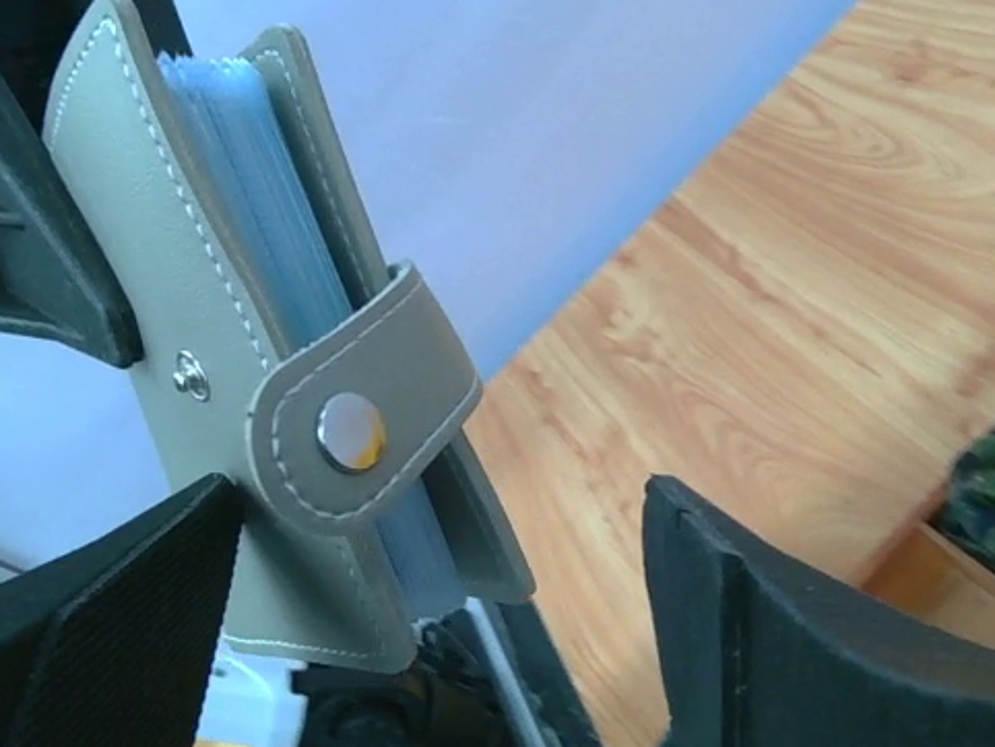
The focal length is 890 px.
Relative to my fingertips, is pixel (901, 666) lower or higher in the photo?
Lower.
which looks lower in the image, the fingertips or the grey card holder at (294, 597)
The grey card holder at (294, 597).
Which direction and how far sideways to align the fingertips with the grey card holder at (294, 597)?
2.3 cm to the left.
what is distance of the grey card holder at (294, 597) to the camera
14.2 cm.
